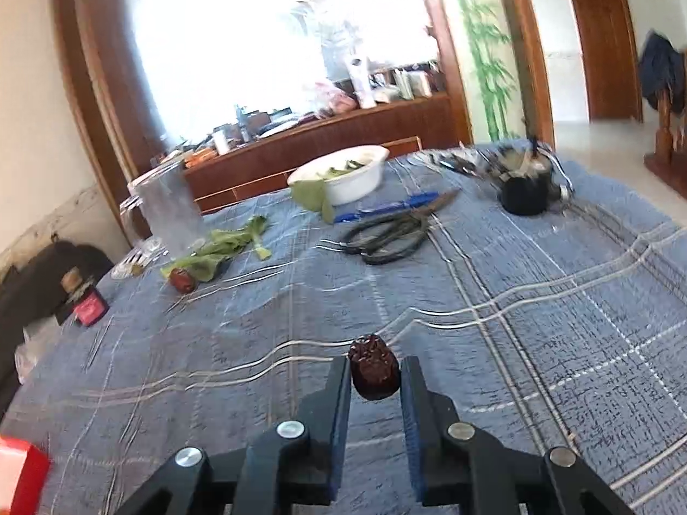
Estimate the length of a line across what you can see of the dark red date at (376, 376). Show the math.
True span: about 2.5 cm
Edge pixels: (369, 334), (380, 400)
Span in the image = sqrt((380 - 369)^2 + (400 - 334)^2) = 67 px
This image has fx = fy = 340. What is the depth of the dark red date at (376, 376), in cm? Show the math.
Depth = focal length * true span / span in the image = 340 * 2.5 / 67 = 12.7 cm
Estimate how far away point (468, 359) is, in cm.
19.8
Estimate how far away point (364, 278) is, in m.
0.30
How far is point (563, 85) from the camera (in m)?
3.06
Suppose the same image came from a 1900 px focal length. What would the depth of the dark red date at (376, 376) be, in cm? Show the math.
Depth = focal length * true span / span in the image = 1900 * 2.5 / 67 = 70.9 cm
